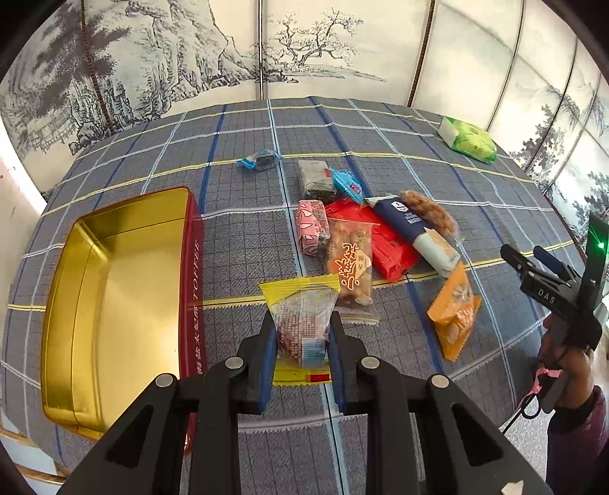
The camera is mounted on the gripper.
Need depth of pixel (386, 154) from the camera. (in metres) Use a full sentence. In camera coordinates, pixel (386, 154) has a depth of 0.346 metres.
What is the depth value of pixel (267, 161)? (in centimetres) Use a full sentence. The z-distance from the camera to pixel (267, 161) is 29.6 centimetres.
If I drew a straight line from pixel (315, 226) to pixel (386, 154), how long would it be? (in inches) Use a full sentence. The vector from pixel (315, 226) to pixel (386, 154) has a length of 9.2 inches.
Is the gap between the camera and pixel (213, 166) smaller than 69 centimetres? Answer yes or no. Yes
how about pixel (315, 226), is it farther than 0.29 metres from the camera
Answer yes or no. No
